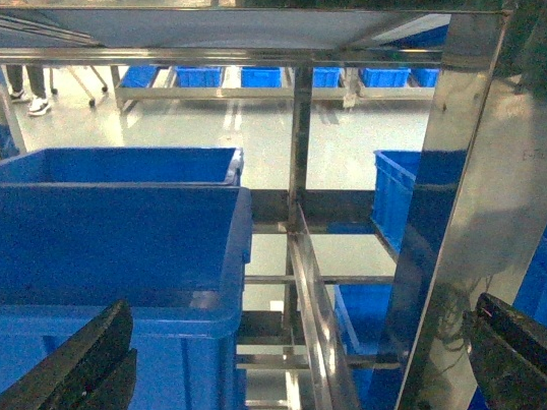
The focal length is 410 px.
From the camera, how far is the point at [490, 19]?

~12.2 centimeters.

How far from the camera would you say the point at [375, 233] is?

~97.5 centimeters.

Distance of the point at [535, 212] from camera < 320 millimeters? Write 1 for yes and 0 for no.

1

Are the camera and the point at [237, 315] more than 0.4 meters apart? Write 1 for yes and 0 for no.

0

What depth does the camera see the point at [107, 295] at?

~60.3 centimeters.

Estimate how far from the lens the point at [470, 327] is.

~10.4 centimeters.

